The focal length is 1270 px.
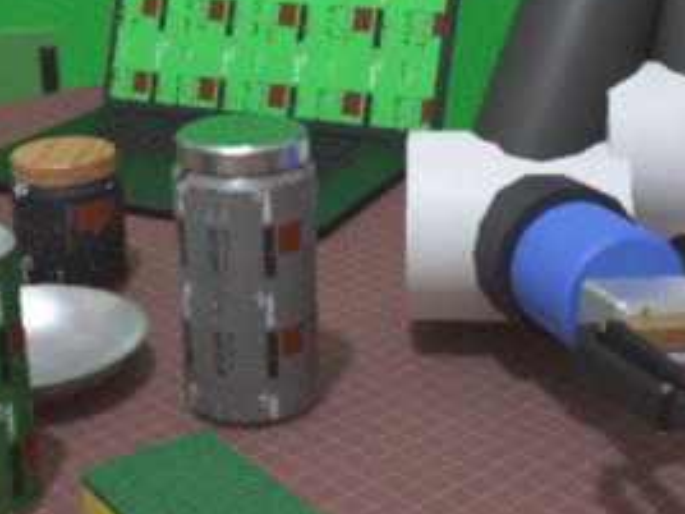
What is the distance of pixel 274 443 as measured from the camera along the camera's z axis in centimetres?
64.7

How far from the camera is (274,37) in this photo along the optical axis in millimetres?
1157

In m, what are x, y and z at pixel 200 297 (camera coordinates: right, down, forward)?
(-0.072, 0.021, 0.638)

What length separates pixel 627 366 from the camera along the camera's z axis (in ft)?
1.696

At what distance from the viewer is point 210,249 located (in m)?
0.624

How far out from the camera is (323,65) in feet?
3.733

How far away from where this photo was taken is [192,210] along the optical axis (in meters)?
0.622

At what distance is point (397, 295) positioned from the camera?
822 millimetres

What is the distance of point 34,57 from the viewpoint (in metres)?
2.030

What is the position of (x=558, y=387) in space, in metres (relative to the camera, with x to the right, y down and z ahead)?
(0.117, 0.071, 0.703)

